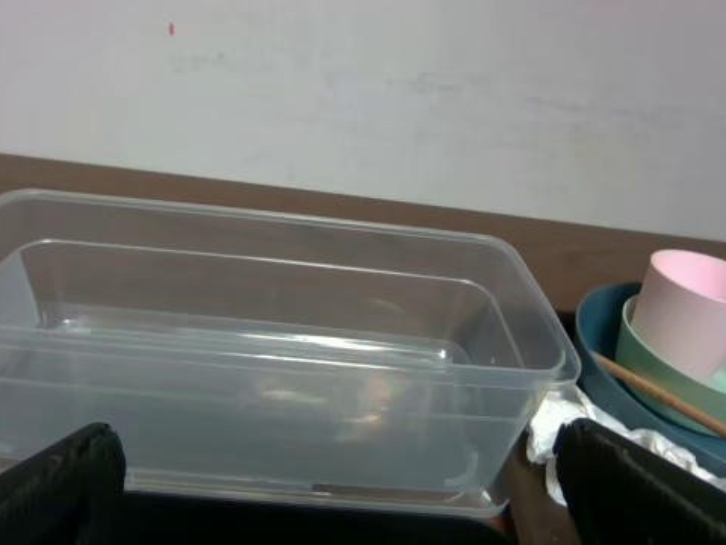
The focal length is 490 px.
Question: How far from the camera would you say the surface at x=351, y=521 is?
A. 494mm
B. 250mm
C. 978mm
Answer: B

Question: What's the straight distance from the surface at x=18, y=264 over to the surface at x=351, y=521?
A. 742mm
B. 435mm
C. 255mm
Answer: C

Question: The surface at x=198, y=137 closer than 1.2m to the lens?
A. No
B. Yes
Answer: B

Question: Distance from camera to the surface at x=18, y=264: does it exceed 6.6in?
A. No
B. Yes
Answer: B

